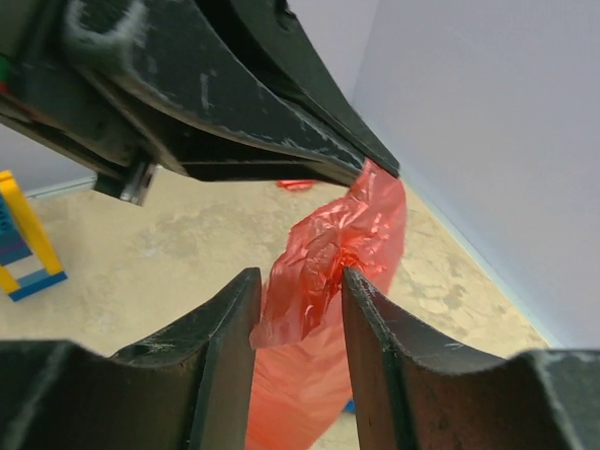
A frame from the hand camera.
[INFO] point (534, 195) depth estimate: 0.551 m
[INFO] point (264, 225) depth estimate: 0.619 m
[INFO] point (234, 137) depth estimate: 0.101 m
